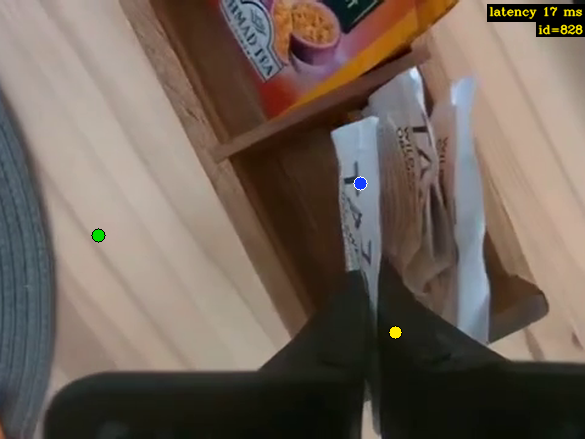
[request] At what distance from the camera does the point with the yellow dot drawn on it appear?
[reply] 7.2 centimetres.
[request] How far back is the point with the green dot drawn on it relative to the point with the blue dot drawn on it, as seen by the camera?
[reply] 7.7 centimetres.
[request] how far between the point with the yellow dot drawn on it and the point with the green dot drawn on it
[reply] 14.3 centimetres.
